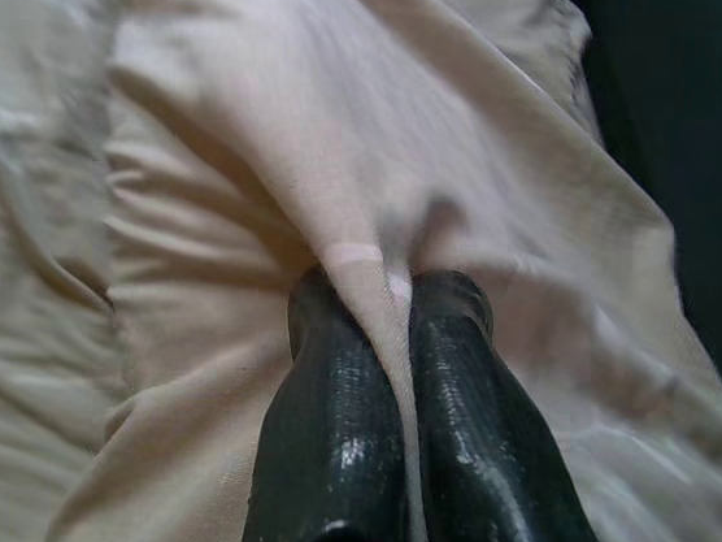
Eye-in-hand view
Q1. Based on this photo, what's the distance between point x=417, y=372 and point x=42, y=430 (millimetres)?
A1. 291 mm

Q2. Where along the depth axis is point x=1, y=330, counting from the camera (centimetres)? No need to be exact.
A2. 29 cm

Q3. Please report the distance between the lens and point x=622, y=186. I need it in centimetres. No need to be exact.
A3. 32 cm

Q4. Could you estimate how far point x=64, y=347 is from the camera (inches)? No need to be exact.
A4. 12 in

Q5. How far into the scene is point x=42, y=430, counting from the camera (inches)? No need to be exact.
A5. 11 in

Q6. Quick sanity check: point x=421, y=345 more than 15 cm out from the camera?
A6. no

